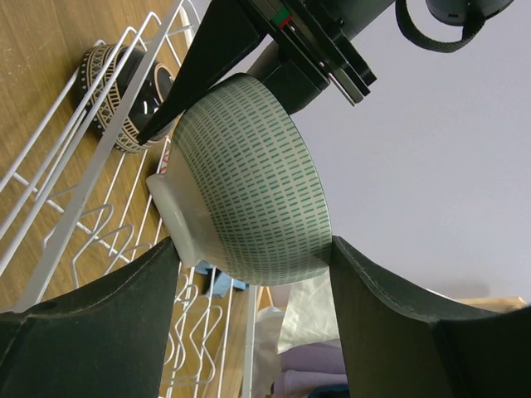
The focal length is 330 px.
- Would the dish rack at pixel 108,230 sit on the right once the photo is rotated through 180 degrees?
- Yes
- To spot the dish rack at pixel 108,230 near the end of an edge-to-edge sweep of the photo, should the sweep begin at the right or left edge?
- Right
